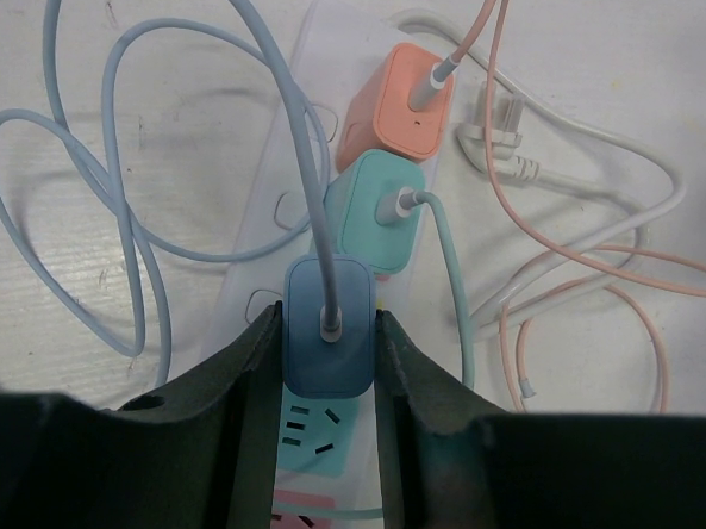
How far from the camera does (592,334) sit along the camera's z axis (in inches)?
11.01

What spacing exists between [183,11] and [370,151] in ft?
0.41

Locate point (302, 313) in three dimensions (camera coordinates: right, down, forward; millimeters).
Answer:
(-15, 14, 136)

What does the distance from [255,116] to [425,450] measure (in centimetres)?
21.5

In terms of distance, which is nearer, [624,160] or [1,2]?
[1,2]

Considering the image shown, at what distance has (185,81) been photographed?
0.702 ft

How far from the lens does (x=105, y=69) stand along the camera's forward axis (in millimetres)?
203

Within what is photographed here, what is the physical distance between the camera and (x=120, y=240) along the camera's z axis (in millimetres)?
199

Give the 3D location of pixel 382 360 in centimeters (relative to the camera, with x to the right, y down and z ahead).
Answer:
(0.7, 2.4, 11.6)

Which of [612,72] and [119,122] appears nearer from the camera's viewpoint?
[119,122]

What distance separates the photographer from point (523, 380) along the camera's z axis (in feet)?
0.85

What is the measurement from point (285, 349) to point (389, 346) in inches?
1.30

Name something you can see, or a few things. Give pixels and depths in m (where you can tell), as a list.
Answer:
- teal socket [312,433]
- blue plug [327,346]: 0.109 m
- teal plug [372,211]: 0.165 m
- orange plug [401,100]: 0.175 m
- strip [285,200]: 0.225 m

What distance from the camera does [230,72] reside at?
22.1cm

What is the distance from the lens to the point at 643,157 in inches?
12.08

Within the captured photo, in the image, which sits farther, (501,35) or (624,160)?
(624,160)

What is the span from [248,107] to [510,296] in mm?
170

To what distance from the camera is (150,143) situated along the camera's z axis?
0.21 meters
